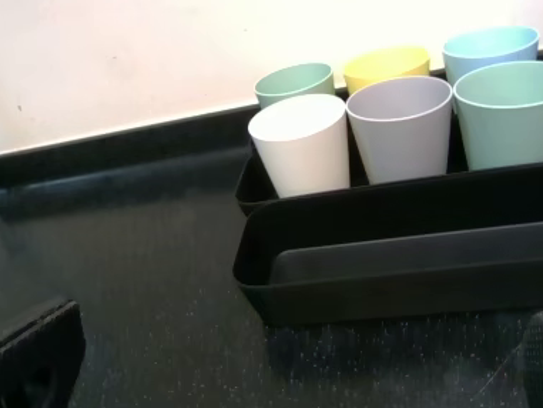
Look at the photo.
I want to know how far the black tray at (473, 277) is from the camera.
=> 9.8 in
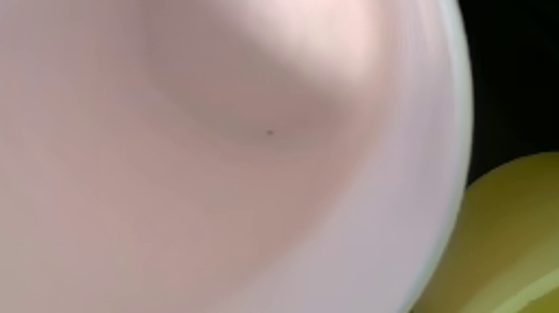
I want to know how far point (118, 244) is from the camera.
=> 4.5 in
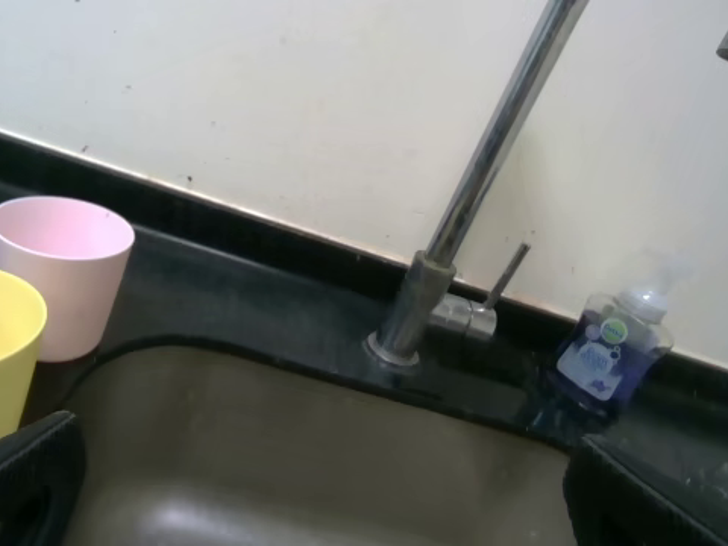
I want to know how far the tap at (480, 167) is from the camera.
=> 14.6 in
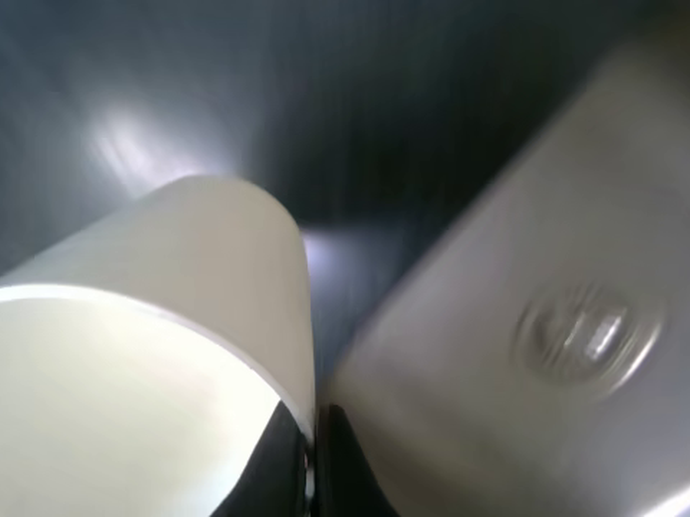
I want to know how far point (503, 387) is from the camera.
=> 10.2 in
